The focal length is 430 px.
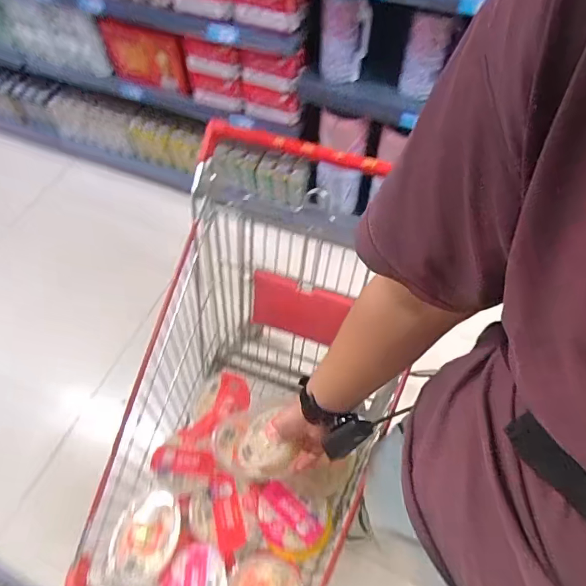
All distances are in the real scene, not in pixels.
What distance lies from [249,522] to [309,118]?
1.248m

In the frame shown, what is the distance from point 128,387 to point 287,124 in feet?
4.734

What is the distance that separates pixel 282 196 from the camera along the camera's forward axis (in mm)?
1885

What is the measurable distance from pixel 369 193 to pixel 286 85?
50.8 centimetres

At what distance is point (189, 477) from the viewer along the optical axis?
2.742 feet

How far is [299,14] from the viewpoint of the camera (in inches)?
47.63

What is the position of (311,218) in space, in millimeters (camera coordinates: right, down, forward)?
(74, -303, 1762)

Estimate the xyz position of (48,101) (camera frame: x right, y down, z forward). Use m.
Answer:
(-1.189, -0.932, 2.106)

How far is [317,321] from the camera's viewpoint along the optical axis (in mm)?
939

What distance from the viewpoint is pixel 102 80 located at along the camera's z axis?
6.054ft

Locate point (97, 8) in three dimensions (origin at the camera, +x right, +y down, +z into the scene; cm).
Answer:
(-70.1, -102.0, 155.8)

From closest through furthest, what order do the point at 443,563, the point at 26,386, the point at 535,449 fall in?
the point at 535,449, the point at 443,563, the point at 26,386

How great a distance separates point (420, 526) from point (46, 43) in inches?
84.21

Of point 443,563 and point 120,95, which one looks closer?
point 443,563

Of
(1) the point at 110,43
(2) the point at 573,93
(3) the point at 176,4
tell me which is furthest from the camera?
(1) the point at 110,43

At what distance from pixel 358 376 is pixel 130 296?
1.815 metres

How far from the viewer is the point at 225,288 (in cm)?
99.4

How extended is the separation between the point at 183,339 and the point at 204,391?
0.550 ft

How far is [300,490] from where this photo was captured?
30.83 inches

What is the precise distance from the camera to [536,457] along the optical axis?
0.282 metres

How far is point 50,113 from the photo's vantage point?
215.8 cm

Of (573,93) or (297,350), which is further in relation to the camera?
(297,350)
